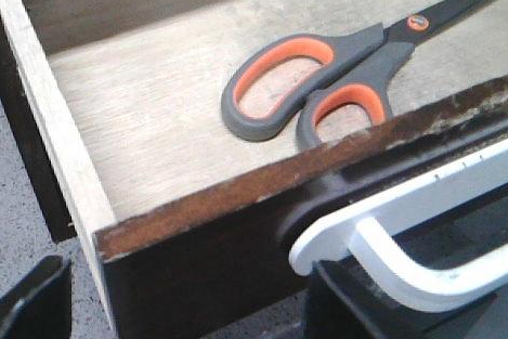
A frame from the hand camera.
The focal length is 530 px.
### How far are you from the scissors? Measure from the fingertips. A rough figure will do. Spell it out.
One hundred ninety-three millimetres.

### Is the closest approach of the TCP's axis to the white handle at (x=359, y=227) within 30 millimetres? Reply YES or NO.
NO.

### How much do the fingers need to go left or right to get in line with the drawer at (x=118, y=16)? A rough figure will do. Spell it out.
Left: thirty-eight millimetres.

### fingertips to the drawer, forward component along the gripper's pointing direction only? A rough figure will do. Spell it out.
Two hundred sixteen millimetres.

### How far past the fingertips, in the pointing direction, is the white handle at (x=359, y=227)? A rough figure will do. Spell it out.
Forty-three millimetres.

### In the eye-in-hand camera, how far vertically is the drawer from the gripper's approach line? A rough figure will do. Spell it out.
Up: thirty-three millimetres.

